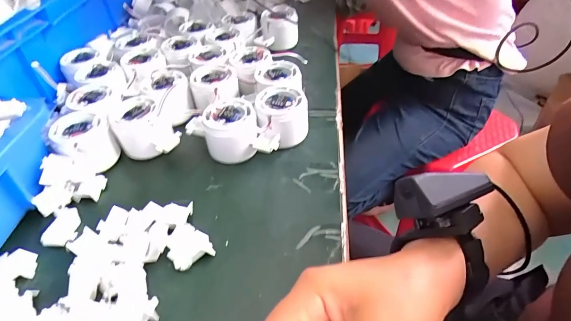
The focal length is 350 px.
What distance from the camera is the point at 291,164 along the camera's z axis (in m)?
0.387

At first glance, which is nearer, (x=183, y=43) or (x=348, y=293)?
(x=348, y=293)

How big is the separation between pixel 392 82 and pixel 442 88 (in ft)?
1.603

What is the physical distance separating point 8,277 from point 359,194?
59.7 cm

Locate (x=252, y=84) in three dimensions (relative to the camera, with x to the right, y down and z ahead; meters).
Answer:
(-0.040, -0.093, 0.435)

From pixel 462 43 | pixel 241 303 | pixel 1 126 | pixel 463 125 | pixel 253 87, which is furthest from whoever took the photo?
pixel 463 125

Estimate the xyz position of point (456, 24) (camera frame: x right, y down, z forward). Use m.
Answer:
(0.325, -0.258, 0.673)

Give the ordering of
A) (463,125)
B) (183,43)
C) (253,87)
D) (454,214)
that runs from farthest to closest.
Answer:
(463,125), (183,43), (253,87), (454,214)

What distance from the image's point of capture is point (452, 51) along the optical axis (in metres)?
0.712

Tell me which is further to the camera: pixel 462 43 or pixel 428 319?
pixel 462 43

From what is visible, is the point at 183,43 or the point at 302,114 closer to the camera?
the point at 302,114

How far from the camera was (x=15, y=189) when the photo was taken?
0.325 metres

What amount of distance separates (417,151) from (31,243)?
67.1 centimetres

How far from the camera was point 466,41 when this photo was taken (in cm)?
68.7

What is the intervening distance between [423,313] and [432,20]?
2.033 feet

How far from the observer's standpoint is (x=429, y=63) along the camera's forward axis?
753 mm

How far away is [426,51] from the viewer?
75.0cm

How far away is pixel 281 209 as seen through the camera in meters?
0.342

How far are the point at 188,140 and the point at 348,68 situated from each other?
4.088ft

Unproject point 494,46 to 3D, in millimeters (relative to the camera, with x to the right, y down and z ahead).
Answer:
(426, -233, 723)

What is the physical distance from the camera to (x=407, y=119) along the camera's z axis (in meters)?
0.744

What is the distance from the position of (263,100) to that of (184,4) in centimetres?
35.6

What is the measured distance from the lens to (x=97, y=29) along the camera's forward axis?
0.557 m
